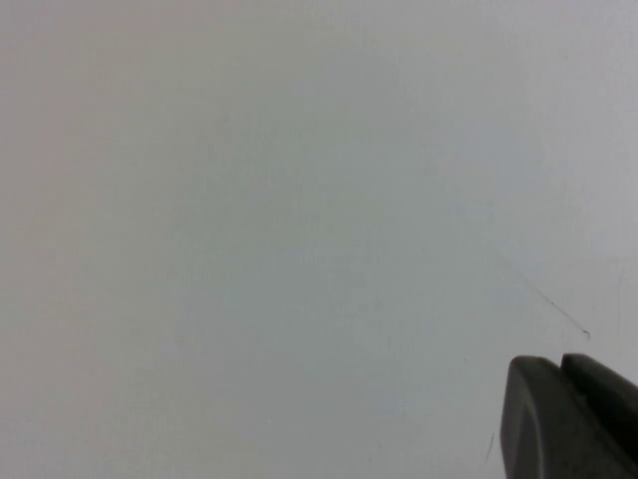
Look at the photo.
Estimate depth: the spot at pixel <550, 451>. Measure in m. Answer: Depth: 0.078 m.
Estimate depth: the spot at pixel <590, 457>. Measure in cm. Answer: Its depth is about 7.6 cm.
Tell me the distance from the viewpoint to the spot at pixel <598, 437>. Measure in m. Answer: Roughly 0.081 m.
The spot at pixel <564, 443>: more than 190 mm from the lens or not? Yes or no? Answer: no
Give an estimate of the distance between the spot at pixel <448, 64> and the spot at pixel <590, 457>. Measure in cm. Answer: Roughly 28.9 cm.
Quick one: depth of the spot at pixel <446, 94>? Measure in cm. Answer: 33.3 cm from the camera.
